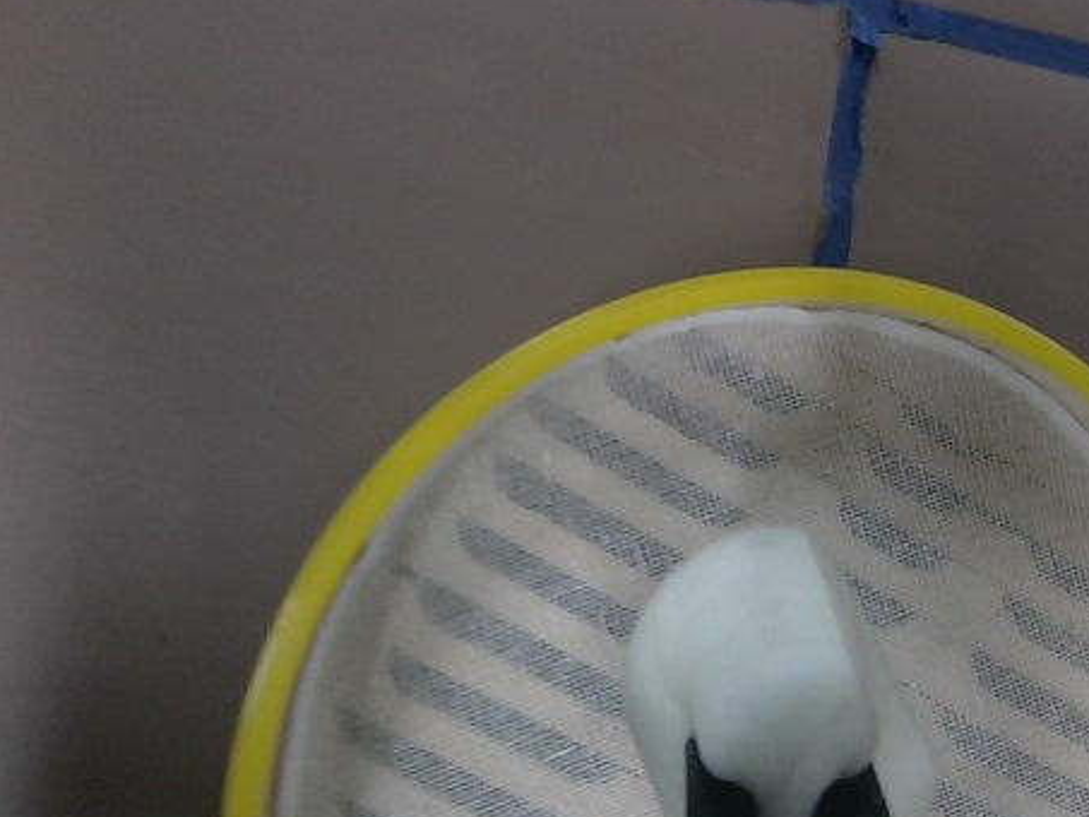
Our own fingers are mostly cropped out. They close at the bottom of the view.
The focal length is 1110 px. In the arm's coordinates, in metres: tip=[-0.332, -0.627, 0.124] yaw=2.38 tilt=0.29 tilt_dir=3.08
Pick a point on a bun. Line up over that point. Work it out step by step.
Bun: at (758, 659)
Going straight down, the gripper lands at: (770, 810)
Error right in the picture ~ 0.006 m
Error up in the picture ~ 0.018 m
Picture right, in the arm's axes = (cos(yaw), sin(yaw)) = (cos(2.38), sin(2.38)) = (-0.724, 0.690)
Picture up, in the arm's axes = (-sin(yaw), cos(yaw)) = (-0.690, -0.724)
Move = error right * picture right + error up * picture up = 0.006 * (-0.724, 0.690) + 0.018 * (-0.690, -0.724) = (-0.017, -0.009) m
Goal = tip + move = (-0.332, -0.627) + (-0.017, -0.009) = (-0.349, -0.636) m
Length of the move = sqrt((-0.017)**2 + (-0.009)**2) = 0.019 m
Lined up already (within 0.02 m)? 0.019 < 0.02, so yes
